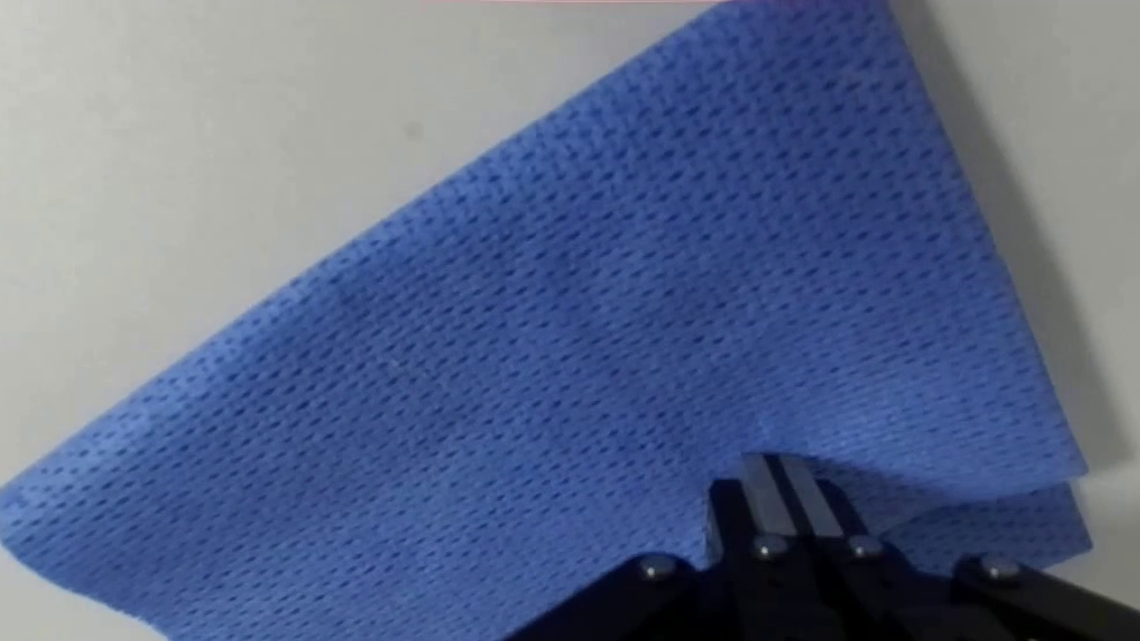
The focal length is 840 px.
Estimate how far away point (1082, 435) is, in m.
0.182
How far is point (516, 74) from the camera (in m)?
0.152
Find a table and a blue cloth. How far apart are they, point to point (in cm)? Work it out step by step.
Table: at (178, 172), depth ≈ 15.8 cm
Blue cloth: at (466, 391), depth ≈ 16.0 cm
Gap in the image plane ≈ 6.7 cm
Depth gap = 16.0 - 15.8 = 0.2 cm
Straight-line distance = √(gap in the image plane² + depth gap²) = √(6.7² + 0.2²) = 6.7 cm
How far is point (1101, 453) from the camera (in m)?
0.184
